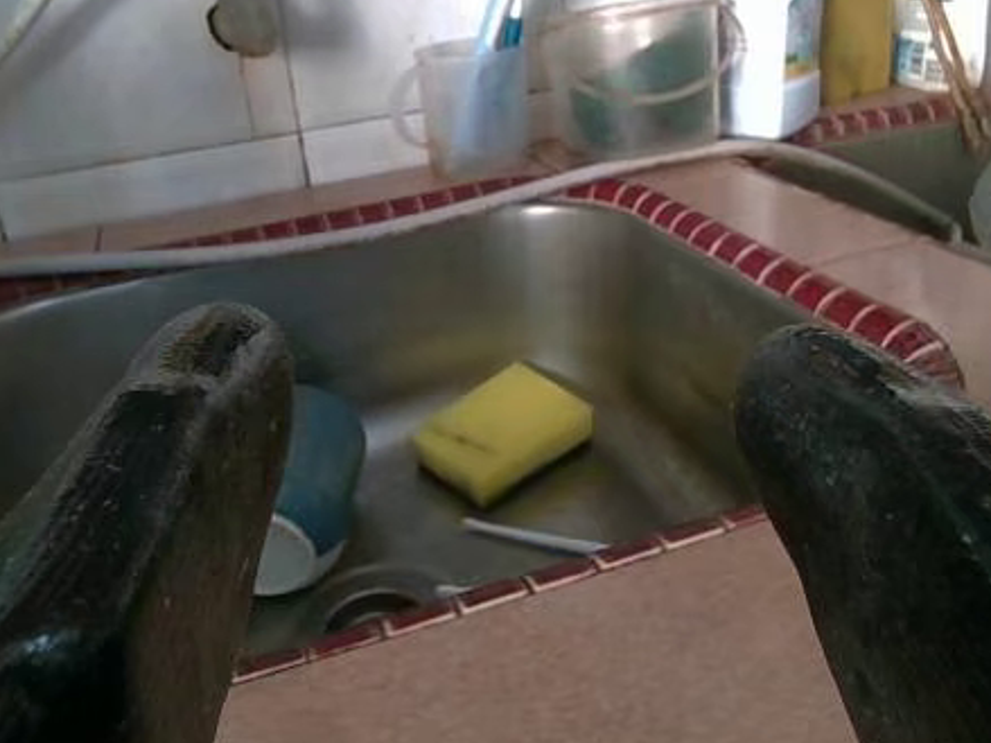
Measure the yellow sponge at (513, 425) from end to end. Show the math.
Real size ≈ 9.3 cm
Endpoints: (438, 475), (565, 392)
Size in the image = √((565 - 438)² + (475 - 392)²) = 152 px
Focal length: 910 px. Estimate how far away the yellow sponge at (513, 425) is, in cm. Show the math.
Depth = focal length × real size / size in the image = 910 × 9.3 / 152 = 55.7 cm
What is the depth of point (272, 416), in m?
0.094
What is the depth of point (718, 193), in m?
0.504
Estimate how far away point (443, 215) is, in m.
0.523
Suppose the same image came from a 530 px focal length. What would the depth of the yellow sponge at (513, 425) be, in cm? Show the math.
Depth = focal length × real size / size in the image = 530 × 9.3 / 152 = 32.4 cm
